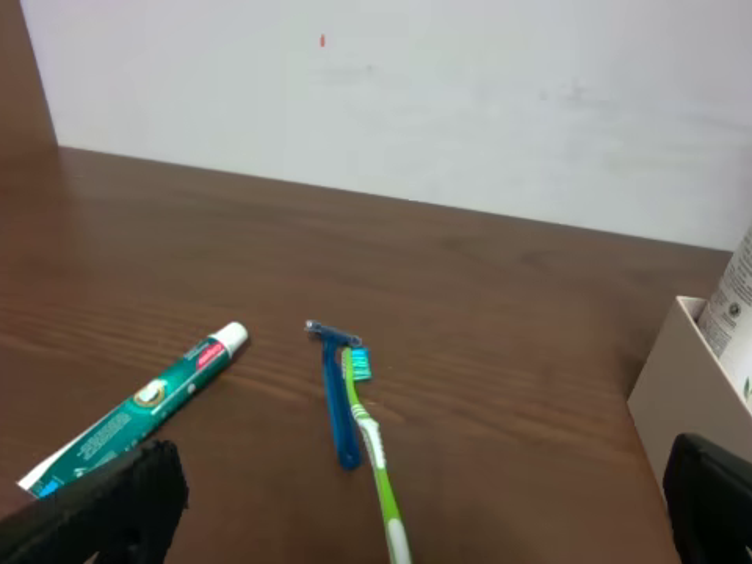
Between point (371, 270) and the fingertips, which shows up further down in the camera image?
In the camera image, the fingertips appear further down.
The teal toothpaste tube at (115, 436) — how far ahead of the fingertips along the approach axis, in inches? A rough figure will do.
That'd be 5 in.
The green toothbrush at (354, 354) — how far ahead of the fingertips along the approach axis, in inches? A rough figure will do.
That'd be 9 in.
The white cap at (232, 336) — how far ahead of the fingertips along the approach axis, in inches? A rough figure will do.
That'd be 9 in.
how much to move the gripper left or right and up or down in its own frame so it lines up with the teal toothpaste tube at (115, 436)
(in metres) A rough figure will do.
It's 0.16 m to the left and 0.12 m down in the gripper's frame.
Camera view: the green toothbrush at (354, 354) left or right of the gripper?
Easy: left.
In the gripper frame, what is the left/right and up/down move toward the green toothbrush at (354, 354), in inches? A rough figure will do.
In the end effector's frame, pointing the fingers straight at the green toothbrush at (354, 354) calls for a shift of 2 in to the left and 5 in down.
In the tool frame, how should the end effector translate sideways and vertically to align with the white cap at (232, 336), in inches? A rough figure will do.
To center the white cap at (232, 336) on the tool axis, the gripper moves 5 in to the left and 4 in down.
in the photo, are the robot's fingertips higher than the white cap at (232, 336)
No.
